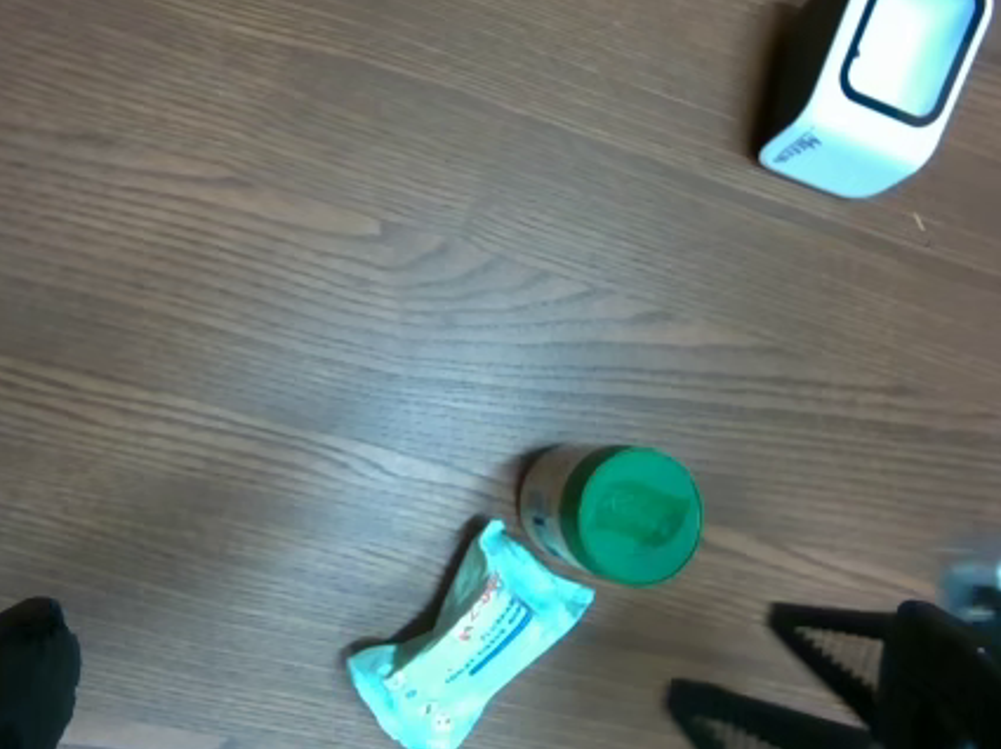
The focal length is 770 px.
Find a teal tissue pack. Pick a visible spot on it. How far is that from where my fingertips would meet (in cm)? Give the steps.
Where the fingertips would meet: at (441, 645), depth: about 9.5 cm
Teal tissue pack: at (427, 679), depth: about 38.3 cm
Ahead = object depth - fingertip depth = 38.3 - 9.5 = 28.8 cm
Right of the fingertips: about -1.0 cm
Down from the fingertips: about 11.9 cm
Straight-line distance = sqrt(ahead^2 + right^2 + down^2) = sqrt(28.8^2 + (-1.0)^2 + 11.9^2) = 31.2 cm
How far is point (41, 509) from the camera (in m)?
0.378
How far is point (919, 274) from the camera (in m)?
0.518
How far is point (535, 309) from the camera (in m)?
0.449
